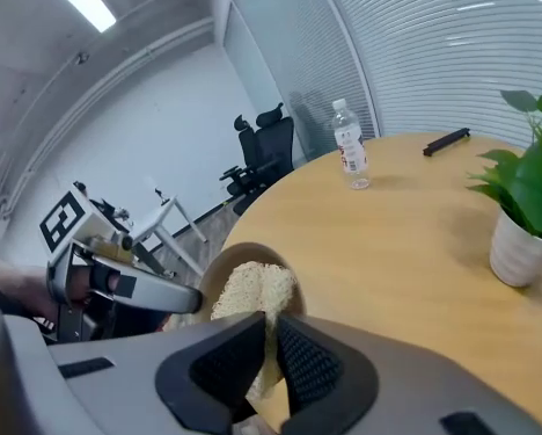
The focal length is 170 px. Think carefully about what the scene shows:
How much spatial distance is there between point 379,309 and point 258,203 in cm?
55.9

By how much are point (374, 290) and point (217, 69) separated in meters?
3.52

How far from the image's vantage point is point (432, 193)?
11.68 inches

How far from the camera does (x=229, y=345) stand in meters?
0.07

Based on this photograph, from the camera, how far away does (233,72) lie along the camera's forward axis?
245.5 centimetres

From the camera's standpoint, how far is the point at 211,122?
2662mm

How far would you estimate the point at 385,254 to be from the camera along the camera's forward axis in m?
0.25

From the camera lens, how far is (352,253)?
0.29 meters

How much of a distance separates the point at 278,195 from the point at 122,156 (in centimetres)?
326.8

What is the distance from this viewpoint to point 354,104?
0.97 meters

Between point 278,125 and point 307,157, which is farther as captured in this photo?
point 307,157

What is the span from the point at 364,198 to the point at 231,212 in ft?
8.58

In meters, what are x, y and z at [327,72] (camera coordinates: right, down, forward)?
(0.385, -1.022, 1.001)

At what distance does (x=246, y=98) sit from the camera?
2.66 m

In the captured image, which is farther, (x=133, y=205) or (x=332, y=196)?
(x=133, y=205)

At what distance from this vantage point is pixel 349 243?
0.31 metres

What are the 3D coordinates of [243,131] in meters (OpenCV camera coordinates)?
(-0.379, -1.193, 2.292)

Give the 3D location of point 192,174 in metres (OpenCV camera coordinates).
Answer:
(-1.356, -0.753, 2.865)

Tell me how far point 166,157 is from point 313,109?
2.46 meters

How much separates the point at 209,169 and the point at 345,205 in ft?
9.57

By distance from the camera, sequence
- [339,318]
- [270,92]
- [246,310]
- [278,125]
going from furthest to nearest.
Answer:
[270,92]
[278,125]
[339,318]
[246,310]

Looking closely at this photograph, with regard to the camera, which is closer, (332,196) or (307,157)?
(332,196)

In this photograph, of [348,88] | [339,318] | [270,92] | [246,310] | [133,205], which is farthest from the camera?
[133,205]
